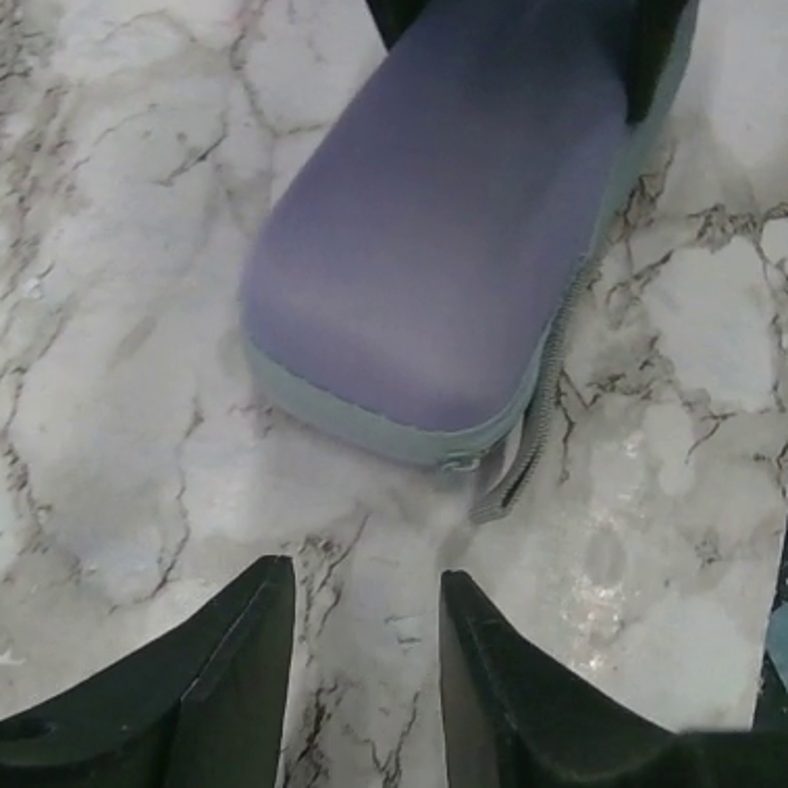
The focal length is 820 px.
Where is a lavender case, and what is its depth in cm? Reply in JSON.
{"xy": [423, 260], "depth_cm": 17.2}
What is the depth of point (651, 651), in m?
0.20
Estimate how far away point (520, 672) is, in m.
0.09
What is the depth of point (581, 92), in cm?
19.1
